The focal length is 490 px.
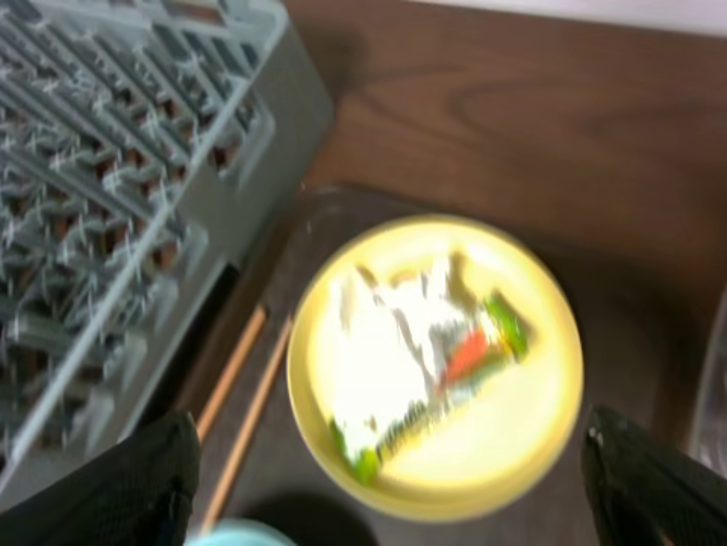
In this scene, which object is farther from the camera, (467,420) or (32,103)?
(32,103)

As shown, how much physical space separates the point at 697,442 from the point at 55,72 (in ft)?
2.034

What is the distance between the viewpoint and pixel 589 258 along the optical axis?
0.330 metres

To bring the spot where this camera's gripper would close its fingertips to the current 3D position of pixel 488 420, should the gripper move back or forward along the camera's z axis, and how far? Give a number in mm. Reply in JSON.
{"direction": "forward", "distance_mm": 210}

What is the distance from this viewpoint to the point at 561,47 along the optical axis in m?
0.397

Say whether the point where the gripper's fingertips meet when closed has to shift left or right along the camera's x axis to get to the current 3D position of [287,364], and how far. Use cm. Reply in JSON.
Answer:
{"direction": "left", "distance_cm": 5.3}

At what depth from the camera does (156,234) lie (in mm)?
295

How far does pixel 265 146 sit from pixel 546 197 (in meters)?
0.207

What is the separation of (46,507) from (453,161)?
35.7cm

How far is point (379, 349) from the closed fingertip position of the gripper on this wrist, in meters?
0.212

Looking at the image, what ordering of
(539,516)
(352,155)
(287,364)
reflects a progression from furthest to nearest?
(352,155), (287,364), (539,516)

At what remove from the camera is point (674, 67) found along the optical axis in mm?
368

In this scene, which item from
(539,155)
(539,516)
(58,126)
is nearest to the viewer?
(539,516)

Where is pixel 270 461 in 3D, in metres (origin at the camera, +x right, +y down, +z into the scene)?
(-0.061, 0.125, 0.328)

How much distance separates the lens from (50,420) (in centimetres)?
27.5

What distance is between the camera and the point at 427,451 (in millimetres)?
306

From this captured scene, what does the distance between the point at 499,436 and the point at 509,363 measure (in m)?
0.045

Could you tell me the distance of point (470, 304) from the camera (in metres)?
0.324

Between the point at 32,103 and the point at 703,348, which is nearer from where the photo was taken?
the point at 703,348

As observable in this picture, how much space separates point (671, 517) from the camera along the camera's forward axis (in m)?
0.063

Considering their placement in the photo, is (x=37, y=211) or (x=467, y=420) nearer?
(x=467, y=420)

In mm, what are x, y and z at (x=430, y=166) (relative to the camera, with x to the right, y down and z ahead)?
(54, -84, 386)

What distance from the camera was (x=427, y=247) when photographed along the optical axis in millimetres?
341

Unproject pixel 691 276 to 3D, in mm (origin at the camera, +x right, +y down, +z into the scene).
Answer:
(214, 2, 311)

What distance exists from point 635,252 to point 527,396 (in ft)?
0.408

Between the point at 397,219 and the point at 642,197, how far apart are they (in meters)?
0.175

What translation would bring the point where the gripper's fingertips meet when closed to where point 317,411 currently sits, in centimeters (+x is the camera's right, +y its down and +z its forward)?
(-3.3, 5.6, 22.7)
